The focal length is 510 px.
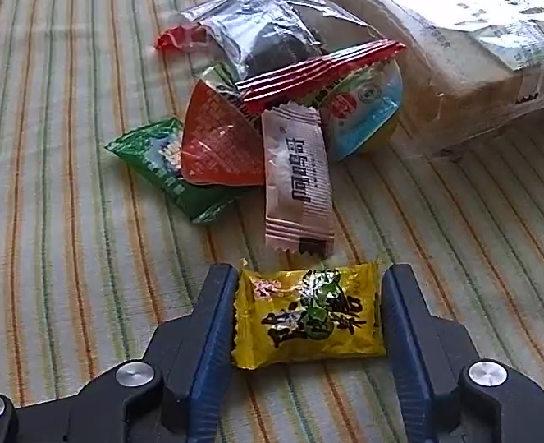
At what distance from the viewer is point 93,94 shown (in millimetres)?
170

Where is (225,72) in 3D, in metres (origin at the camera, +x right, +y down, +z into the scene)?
(-0.014, -0.043, 0.141)

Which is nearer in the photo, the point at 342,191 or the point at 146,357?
the point at 146,357

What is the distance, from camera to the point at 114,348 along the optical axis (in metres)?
0.119

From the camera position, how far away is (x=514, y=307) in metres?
0.129

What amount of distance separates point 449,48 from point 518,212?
0.057m

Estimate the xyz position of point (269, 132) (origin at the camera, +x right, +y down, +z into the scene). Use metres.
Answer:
(-0.001, -0.025, 0.140)

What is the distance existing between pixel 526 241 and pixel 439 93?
2.10 inches

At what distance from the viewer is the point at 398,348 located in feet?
0.325

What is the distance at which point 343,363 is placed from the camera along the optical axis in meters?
0.120

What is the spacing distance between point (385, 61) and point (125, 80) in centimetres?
9.4

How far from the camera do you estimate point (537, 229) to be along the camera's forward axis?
0.145 m

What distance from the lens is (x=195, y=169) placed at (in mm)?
133

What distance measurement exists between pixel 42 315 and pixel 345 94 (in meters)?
0.107

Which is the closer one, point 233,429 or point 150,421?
point 150,421

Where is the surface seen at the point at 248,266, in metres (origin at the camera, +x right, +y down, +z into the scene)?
(-0.006, 0.012, 0.135)

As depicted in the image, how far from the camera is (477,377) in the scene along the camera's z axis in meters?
0.078

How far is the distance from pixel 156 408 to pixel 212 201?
0.072 m

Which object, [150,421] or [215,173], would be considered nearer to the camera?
[150,421]

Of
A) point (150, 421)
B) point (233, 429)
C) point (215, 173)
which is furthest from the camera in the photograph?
point (215, 173)

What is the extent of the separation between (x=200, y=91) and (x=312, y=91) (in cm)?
3.3

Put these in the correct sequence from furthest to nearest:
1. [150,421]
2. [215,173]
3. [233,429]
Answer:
[215,173] → [233,429] → [150,421]

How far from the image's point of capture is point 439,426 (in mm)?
75
